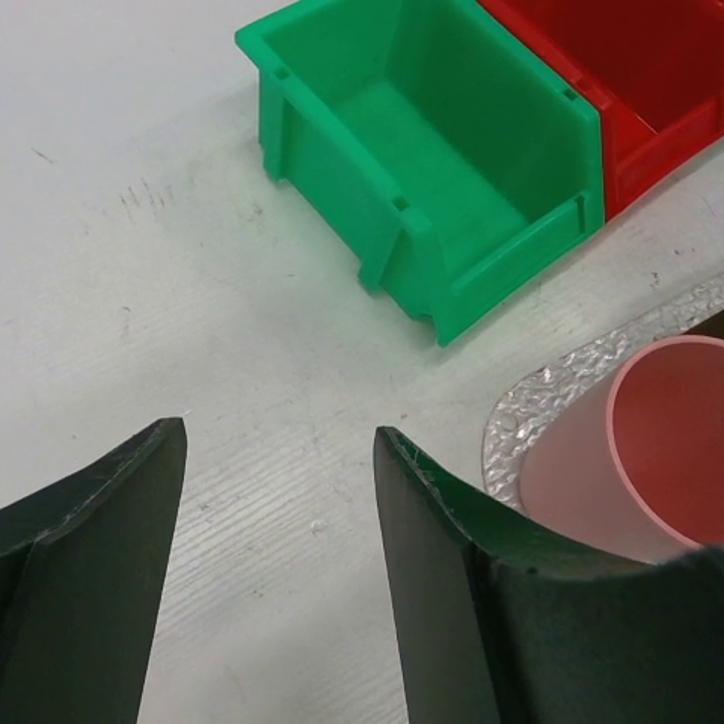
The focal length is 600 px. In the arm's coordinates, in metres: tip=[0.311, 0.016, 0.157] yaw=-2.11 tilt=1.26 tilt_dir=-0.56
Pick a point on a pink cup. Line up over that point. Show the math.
Pink cup: pixel (659, 466)
Spot straight below the gripper: (274, 515)
Error right in the picture ≈ 0.177 m
Error up in the picture ≈ 0.020 m
Picture right, in the arm's axes = (cos(yaw), sin(yaw)) = (cos(-2.11), sin(-2.11)) = (-0.513, -0.858)
Picture up, in the arm's axes = (-sin(yaw), cos(yaw)) = (0.858, -0.513)
Move = error right × picture right + error up × picture up = 0.177 × (-0.513, -0.858) + 0.020 × (0.858, -0.513) = (-0.074, -0.162) m
Goal = tip + move = (0.311, 0.016) + (-0.074, -0.162) = (0.237, -0.146) m
Distance to move = √((-0.074)² + (-0.162)²) = 0.178 m
Lined up before moving (within 0.02 m)? 0.178 ≥ 0.02, so no
